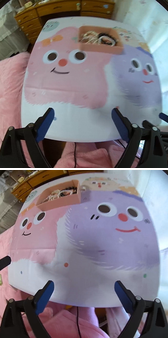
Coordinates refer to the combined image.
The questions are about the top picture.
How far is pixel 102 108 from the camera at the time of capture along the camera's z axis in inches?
9.72

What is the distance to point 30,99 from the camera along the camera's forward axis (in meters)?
0.245

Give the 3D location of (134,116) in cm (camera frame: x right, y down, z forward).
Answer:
(19.4, 12.3, 24.0)

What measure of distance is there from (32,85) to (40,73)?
5.7 centimetres

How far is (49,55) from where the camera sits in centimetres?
29.4

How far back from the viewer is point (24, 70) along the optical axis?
1.486 ft

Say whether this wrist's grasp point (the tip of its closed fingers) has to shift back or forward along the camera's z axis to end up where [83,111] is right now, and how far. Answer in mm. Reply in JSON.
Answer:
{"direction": "forward", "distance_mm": 114}

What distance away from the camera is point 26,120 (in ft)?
0.732

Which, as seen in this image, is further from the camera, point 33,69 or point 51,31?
point 51,31

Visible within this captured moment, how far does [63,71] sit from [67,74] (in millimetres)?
21

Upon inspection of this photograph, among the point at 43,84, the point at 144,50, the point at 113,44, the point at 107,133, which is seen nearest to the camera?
the point at 107,133

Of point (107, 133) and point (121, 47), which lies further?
point (121, 47)

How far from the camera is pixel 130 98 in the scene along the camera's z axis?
258mm

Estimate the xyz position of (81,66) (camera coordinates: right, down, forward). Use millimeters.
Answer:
(-11, -65, 283)

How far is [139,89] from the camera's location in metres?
0.269

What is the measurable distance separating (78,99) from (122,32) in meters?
0.445

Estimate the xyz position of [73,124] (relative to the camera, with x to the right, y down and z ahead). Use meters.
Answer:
(-0.033, 0.130, 0.231)

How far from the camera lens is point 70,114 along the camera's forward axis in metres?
0.239

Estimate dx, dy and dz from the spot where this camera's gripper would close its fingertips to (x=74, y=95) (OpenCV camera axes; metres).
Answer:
(-0.026, -0.003, 0.126)

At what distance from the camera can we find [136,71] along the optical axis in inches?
11.38

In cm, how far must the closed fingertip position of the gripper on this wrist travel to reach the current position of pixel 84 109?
12.3

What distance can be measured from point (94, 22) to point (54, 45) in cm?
28.3

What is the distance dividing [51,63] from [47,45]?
0.110 metres

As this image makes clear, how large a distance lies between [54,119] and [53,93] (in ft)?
0.291

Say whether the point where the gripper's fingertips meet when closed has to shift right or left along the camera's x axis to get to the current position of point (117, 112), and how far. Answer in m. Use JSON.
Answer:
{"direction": "right", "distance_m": 0.049}

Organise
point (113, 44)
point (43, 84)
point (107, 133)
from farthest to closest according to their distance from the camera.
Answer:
point (113, 44)
point (43, 84)
point (107, 133)
